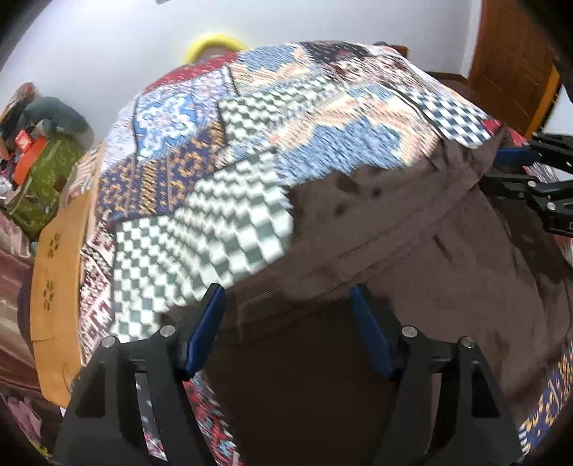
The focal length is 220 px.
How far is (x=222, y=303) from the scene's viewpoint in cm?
10.5

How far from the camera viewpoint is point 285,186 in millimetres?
182

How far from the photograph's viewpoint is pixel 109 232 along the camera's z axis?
0.245 m

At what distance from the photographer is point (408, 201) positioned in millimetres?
135

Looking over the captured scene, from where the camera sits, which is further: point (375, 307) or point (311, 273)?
point (311, 273)

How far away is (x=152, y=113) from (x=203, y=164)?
0.195 meters

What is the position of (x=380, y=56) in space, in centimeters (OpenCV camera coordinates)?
(21.3, -39.9, 35.1)

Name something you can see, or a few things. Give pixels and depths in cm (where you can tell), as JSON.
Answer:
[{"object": "pale wooden panel", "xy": [57, 287]}, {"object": "green patterned bag", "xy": [43, 183]}, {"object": "patchwork bedspread", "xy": [222, 201], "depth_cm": 20.8}, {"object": "orange box", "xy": [30, 158]}, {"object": "dark brown garment", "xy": [412, 258], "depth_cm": 11.8}]

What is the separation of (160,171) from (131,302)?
0.680 feet

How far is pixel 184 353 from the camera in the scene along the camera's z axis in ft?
0.208

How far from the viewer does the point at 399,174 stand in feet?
0.504

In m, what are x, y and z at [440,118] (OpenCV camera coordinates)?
(0.176, -0.129, 0.183)

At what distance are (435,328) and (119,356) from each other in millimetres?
152

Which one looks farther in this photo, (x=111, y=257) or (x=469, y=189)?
(x=111, y=257)

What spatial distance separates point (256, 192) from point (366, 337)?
145mm

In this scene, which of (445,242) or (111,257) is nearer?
(445,242)

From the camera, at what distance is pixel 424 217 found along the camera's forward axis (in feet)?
0.418

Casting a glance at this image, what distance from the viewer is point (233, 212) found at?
0.621 feet
